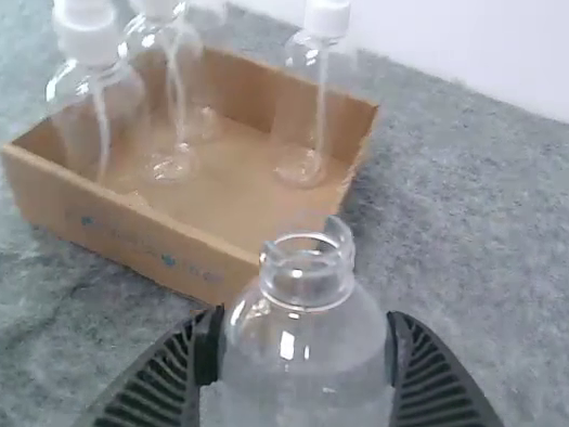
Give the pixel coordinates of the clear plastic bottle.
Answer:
(306, 344)

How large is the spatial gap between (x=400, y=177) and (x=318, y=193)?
2.74 inches

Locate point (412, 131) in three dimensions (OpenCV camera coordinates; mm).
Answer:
(105, -67, 399)

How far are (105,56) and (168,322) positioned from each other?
129 millimetres

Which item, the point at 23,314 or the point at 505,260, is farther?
the point at 505,260

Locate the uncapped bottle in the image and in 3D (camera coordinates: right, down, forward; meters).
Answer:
[306,322], at (0.005, 0.026, 0.115)

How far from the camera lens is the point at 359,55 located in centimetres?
47.4

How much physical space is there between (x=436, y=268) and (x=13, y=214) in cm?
25.0

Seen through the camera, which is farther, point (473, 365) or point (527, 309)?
point (527, 309)

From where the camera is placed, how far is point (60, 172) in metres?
0.232

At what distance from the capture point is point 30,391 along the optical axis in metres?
0.219

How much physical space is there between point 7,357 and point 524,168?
1.219 feet

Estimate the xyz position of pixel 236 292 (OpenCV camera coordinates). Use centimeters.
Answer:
(-2.3, 3.8, 23.5)

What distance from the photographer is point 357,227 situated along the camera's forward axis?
0.314m

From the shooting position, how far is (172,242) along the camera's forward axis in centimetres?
22.5

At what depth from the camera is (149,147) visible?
33.1 cm

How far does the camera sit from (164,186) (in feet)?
1.029

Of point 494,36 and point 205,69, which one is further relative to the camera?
point 494,36

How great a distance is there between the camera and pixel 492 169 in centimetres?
38.0
